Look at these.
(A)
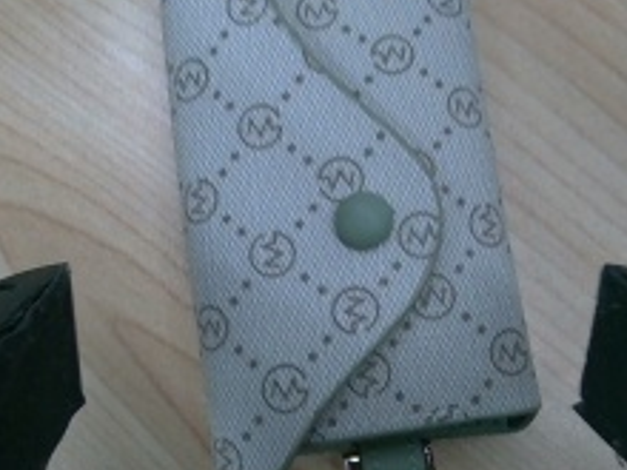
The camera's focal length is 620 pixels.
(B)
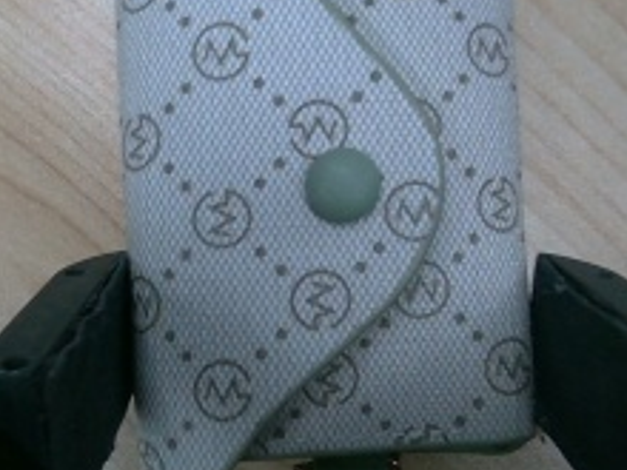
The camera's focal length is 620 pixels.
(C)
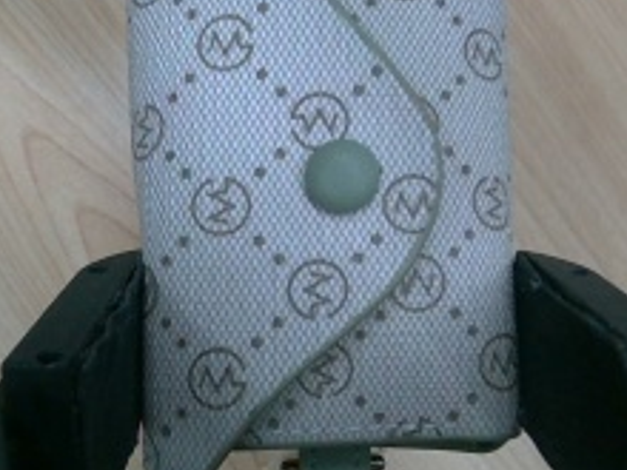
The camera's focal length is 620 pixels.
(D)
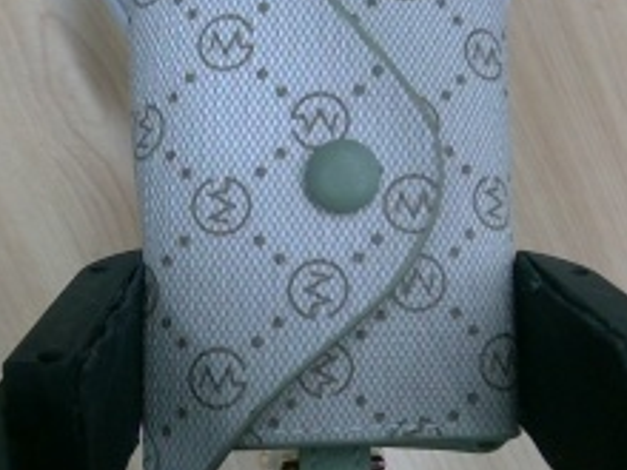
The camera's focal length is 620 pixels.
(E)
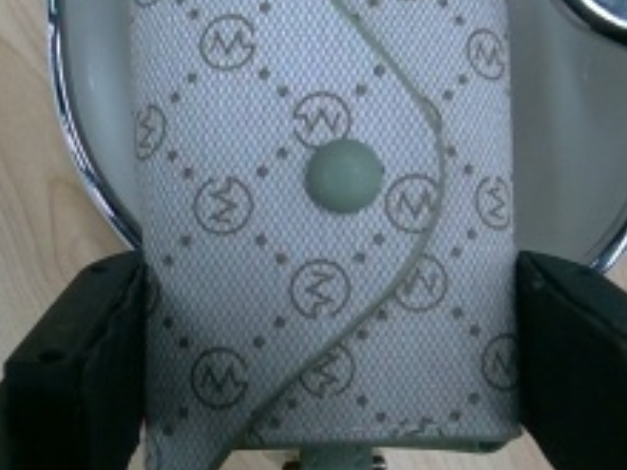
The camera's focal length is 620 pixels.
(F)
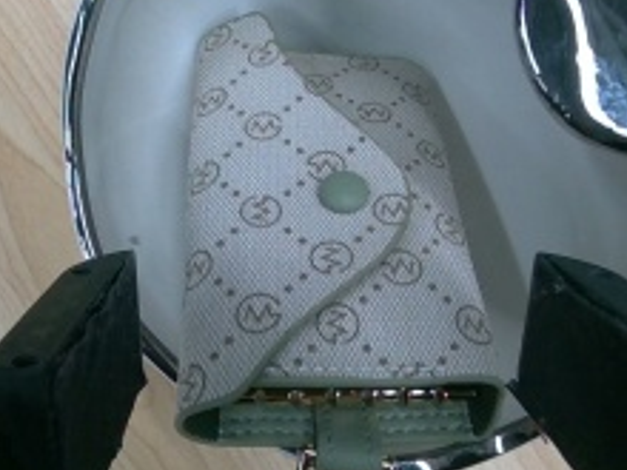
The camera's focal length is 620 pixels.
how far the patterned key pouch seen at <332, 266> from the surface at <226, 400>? around 1.3 in
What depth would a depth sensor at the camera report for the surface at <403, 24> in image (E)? around 3.4 in
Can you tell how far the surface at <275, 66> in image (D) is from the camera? around 3.3 in
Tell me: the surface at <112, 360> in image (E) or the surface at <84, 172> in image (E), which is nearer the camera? the surface at <112, 360> in image (E)
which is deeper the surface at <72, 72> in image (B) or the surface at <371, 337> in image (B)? the surface at <72, 72> in image (B)
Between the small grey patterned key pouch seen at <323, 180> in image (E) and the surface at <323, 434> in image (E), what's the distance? around 1.3 in
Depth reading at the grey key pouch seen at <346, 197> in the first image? around 4.5 in
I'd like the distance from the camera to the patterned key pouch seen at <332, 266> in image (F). around 4.7 in
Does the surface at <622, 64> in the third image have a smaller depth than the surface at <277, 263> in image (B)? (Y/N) N
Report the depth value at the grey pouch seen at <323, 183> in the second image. around 3.1 in
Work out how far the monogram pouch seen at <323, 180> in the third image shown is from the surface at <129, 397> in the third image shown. around 1.5 in
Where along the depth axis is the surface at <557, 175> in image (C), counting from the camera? around 8.5 in
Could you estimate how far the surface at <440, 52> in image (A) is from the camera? around 5.0 in
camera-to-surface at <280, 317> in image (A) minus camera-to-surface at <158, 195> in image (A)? around -1.0 in
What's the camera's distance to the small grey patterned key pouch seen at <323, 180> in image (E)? around 3.2 in
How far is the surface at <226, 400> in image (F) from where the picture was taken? around 4.2 in
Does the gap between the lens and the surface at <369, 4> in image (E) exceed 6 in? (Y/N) N
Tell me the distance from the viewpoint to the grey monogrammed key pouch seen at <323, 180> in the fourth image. around 3.3 in
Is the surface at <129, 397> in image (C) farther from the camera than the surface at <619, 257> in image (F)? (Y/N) N
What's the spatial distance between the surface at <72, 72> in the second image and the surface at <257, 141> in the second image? around 2.1 in
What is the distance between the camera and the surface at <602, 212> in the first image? around 5.6 in
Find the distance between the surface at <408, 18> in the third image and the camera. around 3.3 in
